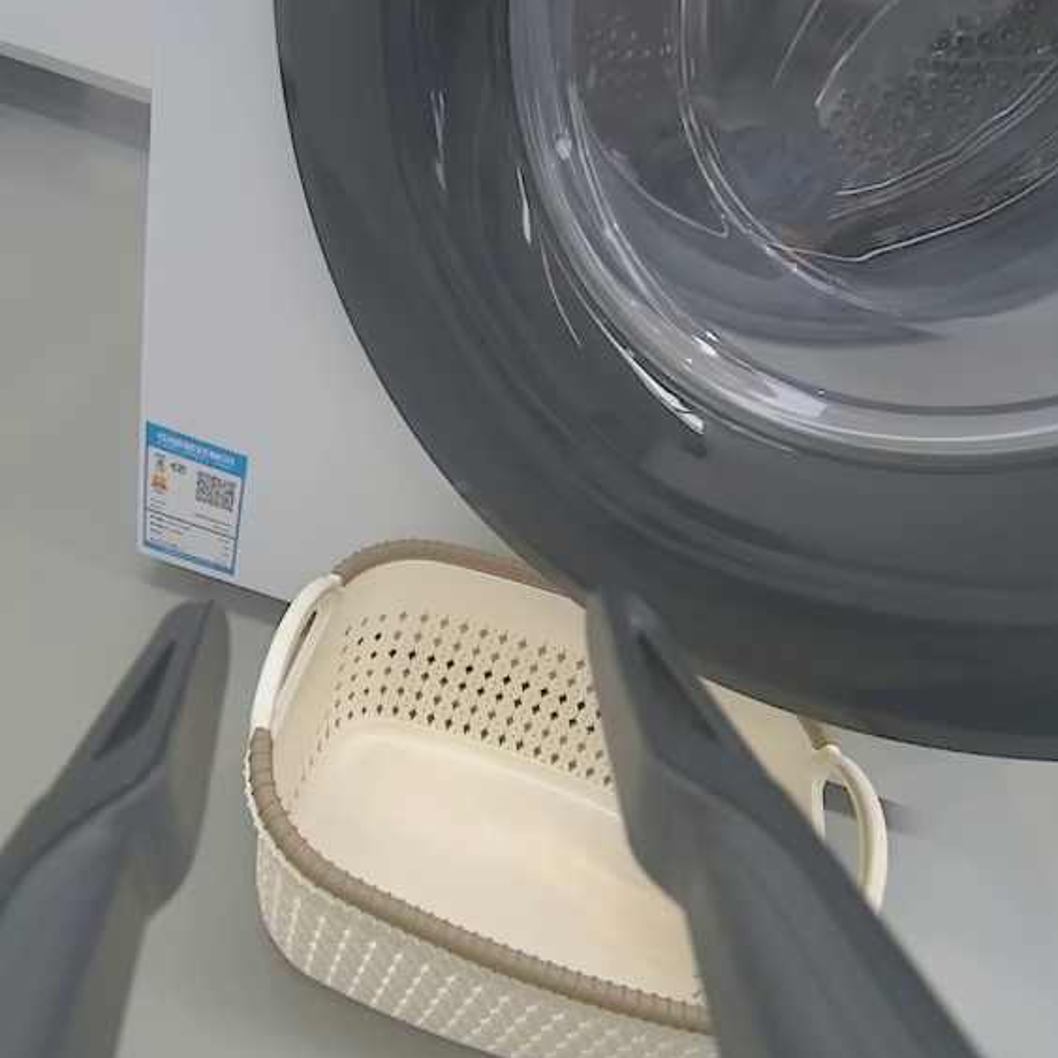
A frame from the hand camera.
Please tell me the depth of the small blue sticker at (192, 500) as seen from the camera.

53.2 cm.

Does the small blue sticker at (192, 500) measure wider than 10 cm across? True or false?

False.

